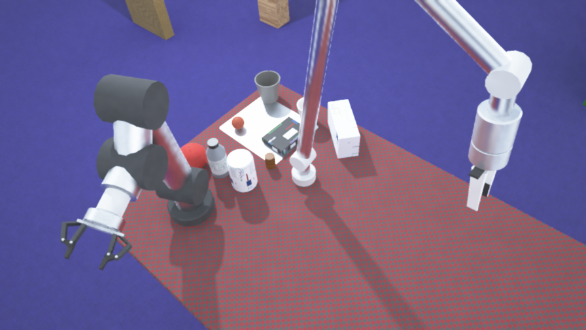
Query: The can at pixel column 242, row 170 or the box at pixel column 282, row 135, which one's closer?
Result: can
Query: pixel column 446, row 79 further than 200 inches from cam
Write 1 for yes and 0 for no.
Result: 0
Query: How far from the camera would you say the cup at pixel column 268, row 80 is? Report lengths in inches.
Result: 57.8
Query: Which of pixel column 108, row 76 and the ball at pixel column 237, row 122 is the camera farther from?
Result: ball at pixel column 237, row 122
